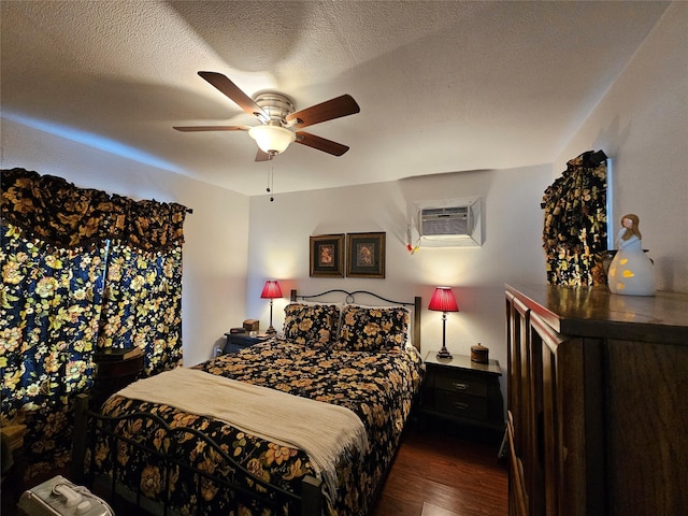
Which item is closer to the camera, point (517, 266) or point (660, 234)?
point (660, 234)

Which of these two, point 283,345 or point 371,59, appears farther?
point 283,345

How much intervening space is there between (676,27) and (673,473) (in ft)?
4.85

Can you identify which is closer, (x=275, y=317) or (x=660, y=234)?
(x=660, y=234)

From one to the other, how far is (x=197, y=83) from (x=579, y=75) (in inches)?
77.4

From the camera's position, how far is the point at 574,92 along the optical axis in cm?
156

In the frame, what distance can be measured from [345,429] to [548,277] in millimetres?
2001

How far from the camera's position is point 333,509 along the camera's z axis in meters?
1.19

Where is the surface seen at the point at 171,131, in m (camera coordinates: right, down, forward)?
(-1.29, -0.95, 2.16)

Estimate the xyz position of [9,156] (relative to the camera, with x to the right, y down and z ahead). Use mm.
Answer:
(-2313, -702, 1988)

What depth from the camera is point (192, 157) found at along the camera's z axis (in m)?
2.66

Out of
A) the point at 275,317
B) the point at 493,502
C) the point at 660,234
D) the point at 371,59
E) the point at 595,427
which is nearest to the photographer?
the point at 595,427

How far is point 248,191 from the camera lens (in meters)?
3.90

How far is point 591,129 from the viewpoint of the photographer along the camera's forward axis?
172 cm

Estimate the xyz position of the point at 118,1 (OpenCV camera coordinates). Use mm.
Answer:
(-853, -972, 1091)

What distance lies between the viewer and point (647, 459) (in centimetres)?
41

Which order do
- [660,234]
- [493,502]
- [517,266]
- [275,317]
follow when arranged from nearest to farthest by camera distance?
[660,234], [493,502], [517,266], [275,317]

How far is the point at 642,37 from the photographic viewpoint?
3.89ft

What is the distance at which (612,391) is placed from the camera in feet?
1.39

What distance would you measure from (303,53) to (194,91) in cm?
73

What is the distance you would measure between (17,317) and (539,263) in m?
4.11

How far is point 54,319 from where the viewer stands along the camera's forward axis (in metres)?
2.13

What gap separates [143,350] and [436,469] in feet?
8.91
